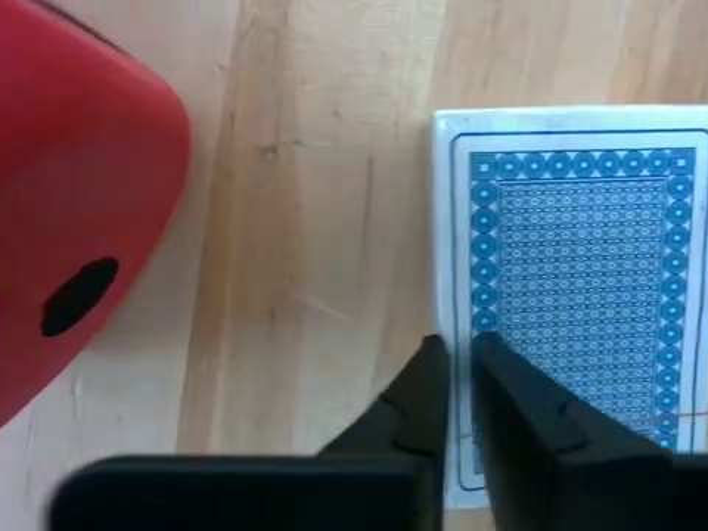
Which horizontal and vertical shift centers the end effector on the blue-backed card pack at pixel 586,280? [centimetres] No need to be exact. 3cm right and 1cm up should do it.
